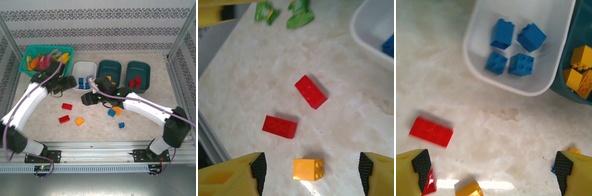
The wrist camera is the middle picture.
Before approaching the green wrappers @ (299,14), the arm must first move 2.8 centimeters to the left and 9.1 centimeters up.
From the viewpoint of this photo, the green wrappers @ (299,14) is 37.8 centimeters away.
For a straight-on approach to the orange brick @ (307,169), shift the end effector 0.6 centimeters to the left and 13.4 centimeters down.
